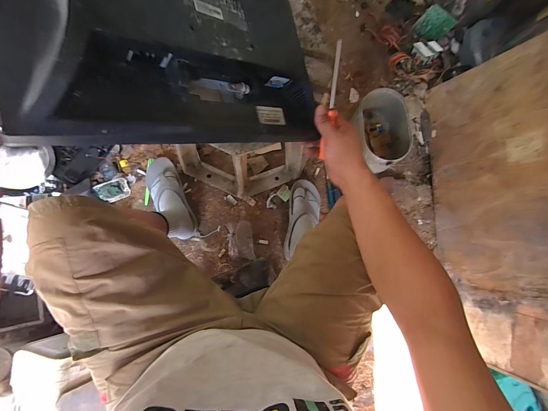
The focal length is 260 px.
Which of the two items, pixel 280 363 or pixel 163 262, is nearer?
pixel 280 363

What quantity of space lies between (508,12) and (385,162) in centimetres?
88.5

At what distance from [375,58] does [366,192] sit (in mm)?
862

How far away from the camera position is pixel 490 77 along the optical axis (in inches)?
32.06

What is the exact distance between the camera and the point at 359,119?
2.708 ft

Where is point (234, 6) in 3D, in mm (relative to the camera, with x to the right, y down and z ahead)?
(-45, -227, 300)

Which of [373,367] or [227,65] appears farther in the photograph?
[373,367]

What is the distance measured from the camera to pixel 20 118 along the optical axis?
18.6cm

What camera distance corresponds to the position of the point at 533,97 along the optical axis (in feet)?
2.362

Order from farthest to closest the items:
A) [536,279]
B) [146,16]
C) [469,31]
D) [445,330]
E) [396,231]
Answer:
[469,31] > [536,279] > [396,231] > [445,330] > [146,16]

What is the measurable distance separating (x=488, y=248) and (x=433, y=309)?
2.134ft

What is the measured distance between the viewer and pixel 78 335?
382 millimetres

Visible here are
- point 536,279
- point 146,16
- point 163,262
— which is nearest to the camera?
point 146,16

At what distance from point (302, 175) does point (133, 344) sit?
711 mm

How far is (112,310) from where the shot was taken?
15.24 inches

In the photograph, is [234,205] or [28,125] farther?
[234,205]

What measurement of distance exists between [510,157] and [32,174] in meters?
1.356

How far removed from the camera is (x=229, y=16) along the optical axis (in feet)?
0.959

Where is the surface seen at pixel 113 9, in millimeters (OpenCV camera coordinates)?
(-131, -159, 214)

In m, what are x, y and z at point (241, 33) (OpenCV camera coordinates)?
(-0.037, -0.195, 0.298)

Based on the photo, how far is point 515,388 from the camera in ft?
2.569

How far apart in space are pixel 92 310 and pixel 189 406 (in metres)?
0.226

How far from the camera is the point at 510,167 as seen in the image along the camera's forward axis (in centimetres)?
75.4
